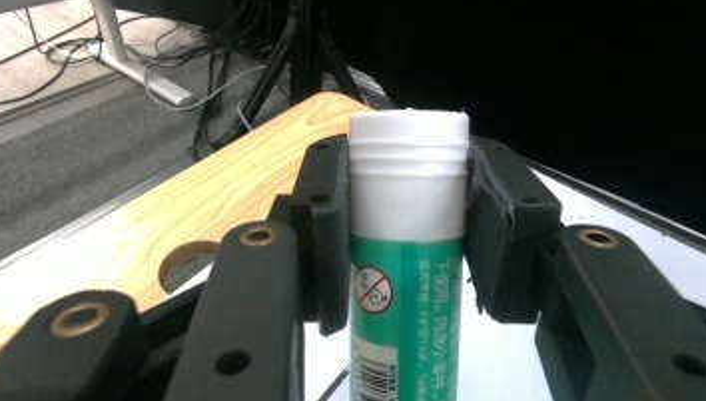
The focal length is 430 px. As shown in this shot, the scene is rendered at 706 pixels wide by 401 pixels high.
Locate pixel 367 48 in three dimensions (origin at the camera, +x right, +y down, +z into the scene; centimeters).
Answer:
(4.8, -46.3, 133.8)

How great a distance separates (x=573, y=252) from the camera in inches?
2.76

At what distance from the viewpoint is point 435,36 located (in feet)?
3.849

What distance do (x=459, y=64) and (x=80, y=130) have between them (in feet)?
3.683

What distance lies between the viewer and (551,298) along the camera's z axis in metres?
0.075

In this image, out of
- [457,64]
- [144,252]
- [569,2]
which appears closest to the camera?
[144,252]

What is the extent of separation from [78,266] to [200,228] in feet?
0.254

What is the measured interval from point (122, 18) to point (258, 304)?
210.2 centimetres

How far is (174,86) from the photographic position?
4.872 feet

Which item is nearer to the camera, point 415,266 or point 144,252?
point 415,266

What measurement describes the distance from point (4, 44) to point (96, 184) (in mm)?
828

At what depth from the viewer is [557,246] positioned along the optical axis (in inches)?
2.95

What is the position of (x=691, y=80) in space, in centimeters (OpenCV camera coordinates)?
(69.9, -24.8, 86.0)

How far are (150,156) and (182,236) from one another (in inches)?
42.97

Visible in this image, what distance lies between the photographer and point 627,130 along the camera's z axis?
0.976 meters

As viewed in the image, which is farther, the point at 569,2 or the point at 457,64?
the point at 457,64

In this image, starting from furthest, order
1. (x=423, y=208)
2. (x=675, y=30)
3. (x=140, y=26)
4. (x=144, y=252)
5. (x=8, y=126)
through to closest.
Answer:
(x=140, y=26) → (x=8, y=126) → (x=675, y=30) → (x=144, y=252) → (x=423, y=208)

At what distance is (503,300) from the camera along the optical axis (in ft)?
0.267

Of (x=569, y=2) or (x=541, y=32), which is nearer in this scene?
(x=569, y=2)

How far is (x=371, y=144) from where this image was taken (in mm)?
92

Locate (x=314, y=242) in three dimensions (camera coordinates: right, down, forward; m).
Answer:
(-0.007, 0.008, 0.079)

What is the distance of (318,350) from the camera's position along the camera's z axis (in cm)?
24.1

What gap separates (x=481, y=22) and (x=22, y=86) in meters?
1.401
